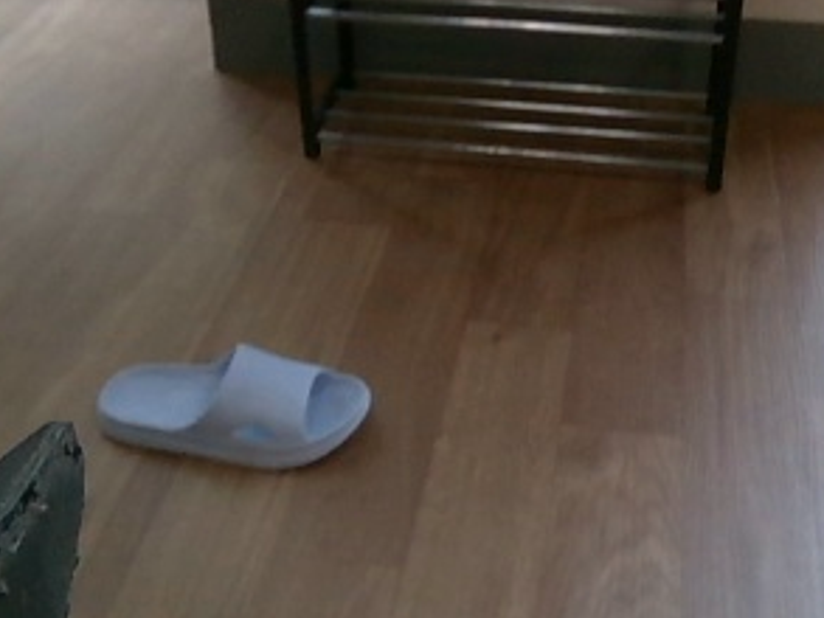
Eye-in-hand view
From the pale blue rubber slide sandal at <260, 408> to the shoe rack at <603, 125> it is 62.6 cm.
Width-wise, the pale blue rubber slide sandal at <260, 408> comes in at 8.9 cm.
Of the shoe rack and the pale blue rubber slide sandal at <260, 408>, the camera is farther from the shoe rack.
